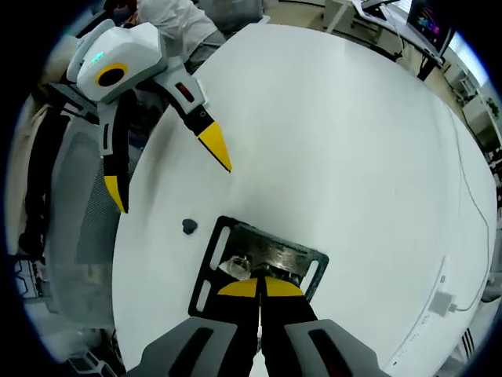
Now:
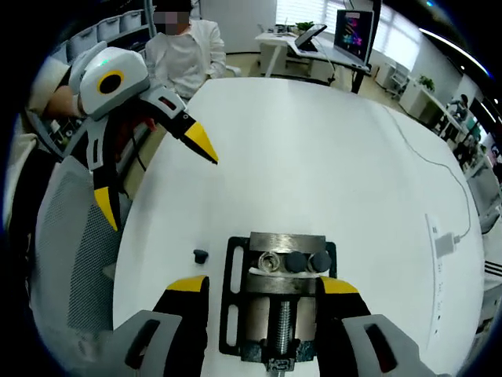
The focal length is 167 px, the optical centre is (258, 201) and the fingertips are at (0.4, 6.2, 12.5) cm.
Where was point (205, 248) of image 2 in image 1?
[196, 219]
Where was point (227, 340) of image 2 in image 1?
[197, 306]
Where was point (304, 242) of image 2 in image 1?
[286, 257]
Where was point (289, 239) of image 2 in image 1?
[271, 249]
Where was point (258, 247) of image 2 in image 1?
[238, 245]
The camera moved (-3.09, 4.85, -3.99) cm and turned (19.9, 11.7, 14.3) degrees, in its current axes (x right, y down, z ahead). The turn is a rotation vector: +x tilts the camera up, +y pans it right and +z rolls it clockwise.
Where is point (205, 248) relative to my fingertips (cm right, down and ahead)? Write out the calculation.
In image 1: (196, 219)
Lens distortion: small
With the camera's turn undone = (196, 219) rotated by (-19.9, -11.7, -14.3) degrees = (158, 313)
Parallax in y = 313 - 248 = 65 px
Pixels from centre = 313 - 201 = 112 px
Depth = (focal length × move down - pixels from centre × move ahead) / parallax = (167 × 4.85 - 112 × (-3.99)) / 65 = (809.95 - (-446.88)) / 65 = 1256.83 / 65 = 19.3 cm
Right of the camera ≈ -6.5 cm
Down from the camera ≈ 5.9 cm
Offset = (right, down, depth) - fingertips = (-6.5, 5.9, 19.3) - (0.4, 6.2, 12.5) = (-6.9, -0.3, 6.8) cm
Between the fingers? no
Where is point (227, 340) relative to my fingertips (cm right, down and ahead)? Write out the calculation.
In image 1: (197, 306)
Lens distortion: significant, but it mostly cancels in the depth
With the camera's turn undone = (197, 306) rotated by (-19.9, -11.7, -14.3) degrees = (172, 464)
Parallax in y = 464 - 340 = 124 px
Pixels from centre = 464 - 201 = 263 px
Depth = (focal length × move down - pixels from centre × move ahead) / parallax = (167 × 4.85 - 263 × (-3.99)) / 124 = (809.95 - (-1049.37)) / 124 = 1859.32 / 124 = 15.0 cm
Right of the camera ≈ -3.8 cm
Down from the camera ≈ 17.2 cm
Offset = (right, down, depth) - fingertips = (-3.8, 17.2, 15.0) - (0.4, 6.2, 12.5) = (-4.2, 11.0, 2.5) cm
Between the fingers? no
